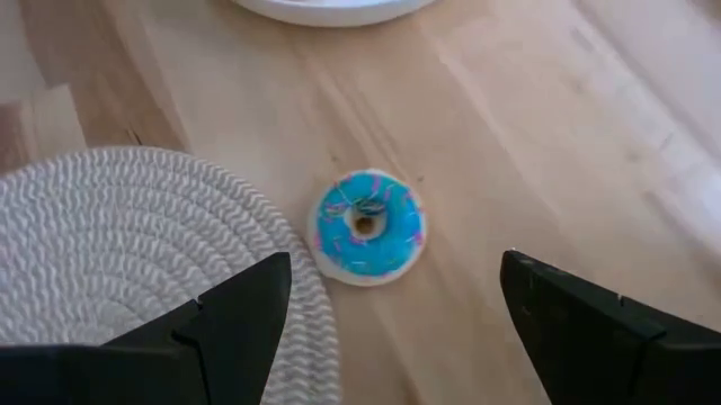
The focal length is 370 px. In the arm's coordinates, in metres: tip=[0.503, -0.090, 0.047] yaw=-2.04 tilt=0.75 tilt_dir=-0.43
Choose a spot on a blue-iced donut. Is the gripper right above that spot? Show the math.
Blue-iced donut: pixel (368, 225)
Going straight down, the gripper lands at: (396, 292)
Offset right in the picture ≈ -0.011 m
Offset up in the picture ≈ 0.024 m
Picture right, in the arm's axes = (cos(yaw), sin(yaw)) = (cos(-2.04), sin(-2.04)) = (-0.452, -0.892)
Picture up, in the arm's axes = (-sin(yaw), cos(yaw)) = (0.892, -0.452)
Move = offset right × picture right + offset up × picture up = -0.011 × (-0.452, -0.892) + 0.024 × (0.892, -0.452) = (0.026, -0.001) m
Goal = tip + move = (0.503, -0.090) + (0.026, -0.001) = (0.529, -0.091) m
Length of the move = √(0.026² + (-0.001)²) = 0.026 m
Lined up (within 0.02 m)? 0.026 ≥ 0.02, so no
